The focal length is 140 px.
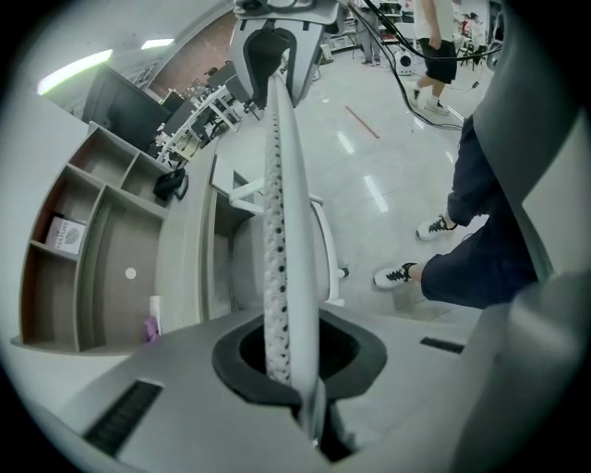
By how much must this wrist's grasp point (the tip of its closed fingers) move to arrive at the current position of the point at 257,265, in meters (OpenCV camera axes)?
(-0.170, 0.084, 0.497)

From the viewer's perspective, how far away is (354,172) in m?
0.990

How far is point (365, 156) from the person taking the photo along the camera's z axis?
38.69 inches

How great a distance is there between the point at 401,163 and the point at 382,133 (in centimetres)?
39.1

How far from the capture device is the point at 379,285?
702mm

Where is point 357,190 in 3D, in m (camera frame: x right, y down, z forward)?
(0.473, -0.325, 0.943)

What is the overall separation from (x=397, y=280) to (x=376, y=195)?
580 millimetres

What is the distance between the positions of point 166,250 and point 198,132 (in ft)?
10.036

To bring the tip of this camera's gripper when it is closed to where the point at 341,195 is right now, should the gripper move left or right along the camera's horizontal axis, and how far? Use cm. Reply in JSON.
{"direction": "right", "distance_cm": 34.8}

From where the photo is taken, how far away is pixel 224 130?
2.390 metres

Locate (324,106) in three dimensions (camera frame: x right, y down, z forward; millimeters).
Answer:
(394, -1620, 1365)

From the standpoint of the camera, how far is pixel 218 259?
31.99 inches

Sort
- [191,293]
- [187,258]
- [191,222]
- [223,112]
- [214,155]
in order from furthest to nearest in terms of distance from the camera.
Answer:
[223,112] → [214,155] → [191,222] → [187,258] → [191,293]

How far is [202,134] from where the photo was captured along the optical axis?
219.9 centimetres

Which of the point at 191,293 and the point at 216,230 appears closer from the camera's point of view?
the point at 191,293

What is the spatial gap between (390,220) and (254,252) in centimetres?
85.1

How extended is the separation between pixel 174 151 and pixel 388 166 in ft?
12.049

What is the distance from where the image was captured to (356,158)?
1009 millimetres

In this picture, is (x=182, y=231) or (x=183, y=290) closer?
(x=183, y=290)

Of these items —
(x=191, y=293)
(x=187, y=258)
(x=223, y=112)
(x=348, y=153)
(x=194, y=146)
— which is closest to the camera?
(x=191, y=293)

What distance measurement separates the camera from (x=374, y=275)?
0.744 m

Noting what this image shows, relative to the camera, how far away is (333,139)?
115.7cm

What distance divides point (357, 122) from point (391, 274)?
4.693ft

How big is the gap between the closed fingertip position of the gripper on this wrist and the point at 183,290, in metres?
0.439

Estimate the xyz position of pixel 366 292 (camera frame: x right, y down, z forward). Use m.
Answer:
(0.443, 0.350, 0.755)

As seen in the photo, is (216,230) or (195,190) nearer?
(195,190)

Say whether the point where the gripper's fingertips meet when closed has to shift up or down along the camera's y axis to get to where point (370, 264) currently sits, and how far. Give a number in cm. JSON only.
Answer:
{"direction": "down", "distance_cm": 13.1}
